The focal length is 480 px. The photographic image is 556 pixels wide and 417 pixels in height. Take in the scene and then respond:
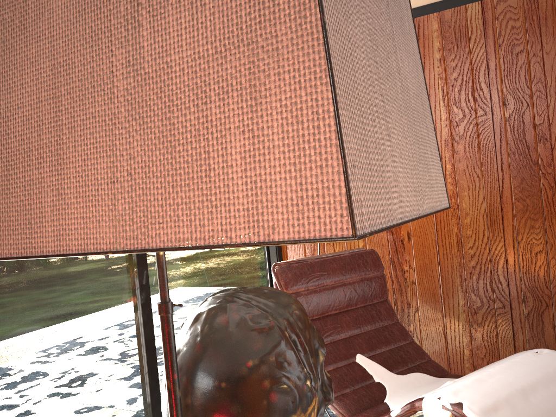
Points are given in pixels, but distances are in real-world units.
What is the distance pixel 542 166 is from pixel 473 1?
0.84 meters

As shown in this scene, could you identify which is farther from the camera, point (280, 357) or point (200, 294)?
point (200, 294)

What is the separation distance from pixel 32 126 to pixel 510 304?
91.5 inches

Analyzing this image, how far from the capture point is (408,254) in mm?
2442

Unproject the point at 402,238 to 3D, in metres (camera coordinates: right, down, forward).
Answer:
(0.63, 0.15, 2.45)

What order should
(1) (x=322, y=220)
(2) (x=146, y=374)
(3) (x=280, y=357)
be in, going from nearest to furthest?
(1) (x=322, y=220) < (3) (x=280, y=357) < (2) (x=146, y=374)

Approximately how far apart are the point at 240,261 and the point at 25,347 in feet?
4.07

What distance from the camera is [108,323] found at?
1.64 m

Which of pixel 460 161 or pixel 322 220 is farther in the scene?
pixel 460 161

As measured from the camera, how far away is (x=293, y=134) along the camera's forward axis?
0.25 m

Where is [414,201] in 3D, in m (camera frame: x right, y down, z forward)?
(0.10, -0.01, 0.36)

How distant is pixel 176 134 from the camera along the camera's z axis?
284mm

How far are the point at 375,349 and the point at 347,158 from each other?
6.08ft

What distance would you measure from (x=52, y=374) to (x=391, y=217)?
57.1 inches

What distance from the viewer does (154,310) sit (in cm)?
191

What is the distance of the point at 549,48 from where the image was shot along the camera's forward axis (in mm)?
2115

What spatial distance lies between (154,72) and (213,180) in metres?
0.08

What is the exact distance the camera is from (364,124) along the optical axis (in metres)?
0.28

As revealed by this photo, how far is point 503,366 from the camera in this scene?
1.49 m

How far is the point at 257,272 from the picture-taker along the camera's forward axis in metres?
2.63

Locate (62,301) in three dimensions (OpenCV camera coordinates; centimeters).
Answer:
(-67, 29, 149)

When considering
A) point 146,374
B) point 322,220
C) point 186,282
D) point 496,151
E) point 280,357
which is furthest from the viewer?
point 496,151

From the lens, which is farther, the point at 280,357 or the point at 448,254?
the point at 448,254
